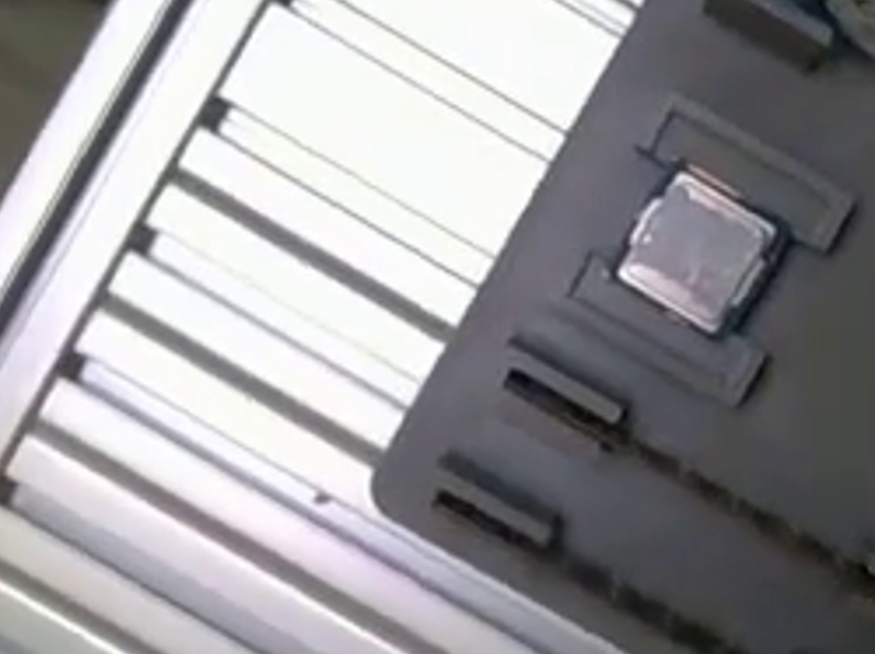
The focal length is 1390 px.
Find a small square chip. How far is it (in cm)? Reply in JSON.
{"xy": [701, 250], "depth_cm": 36.0}
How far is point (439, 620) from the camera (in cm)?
38.4
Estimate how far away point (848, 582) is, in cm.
37.4
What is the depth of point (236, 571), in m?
0.383
